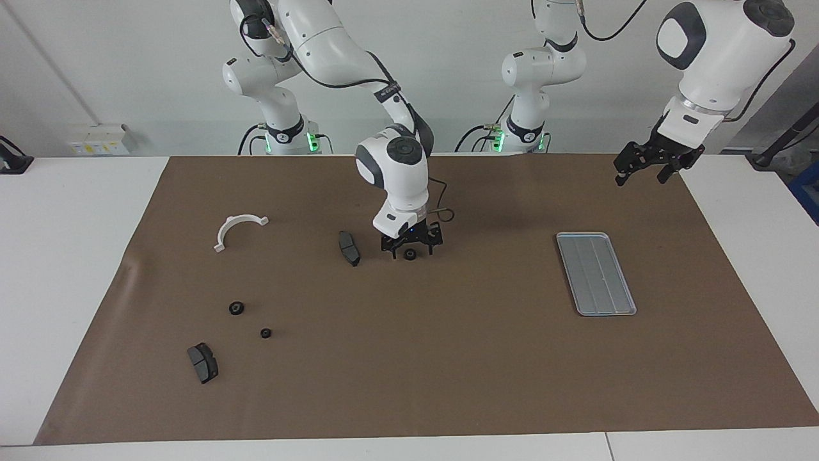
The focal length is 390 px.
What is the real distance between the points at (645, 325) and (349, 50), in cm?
90.1
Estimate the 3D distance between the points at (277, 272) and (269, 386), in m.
0.278
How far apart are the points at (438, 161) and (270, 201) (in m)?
0.518
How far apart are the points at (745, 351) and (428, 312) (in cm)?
73.2
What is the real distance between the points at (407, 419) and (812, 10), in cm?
220.1
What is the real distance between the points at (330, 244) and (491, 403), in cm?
54.8
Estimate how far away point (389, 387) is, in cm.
83.4
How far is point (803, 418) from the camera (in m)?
0.825
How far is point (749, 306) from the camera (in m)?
0.967
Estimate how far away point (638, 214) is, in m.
1.119
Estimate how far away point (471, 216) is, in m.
1.108
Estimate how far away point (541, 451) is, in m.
0.772
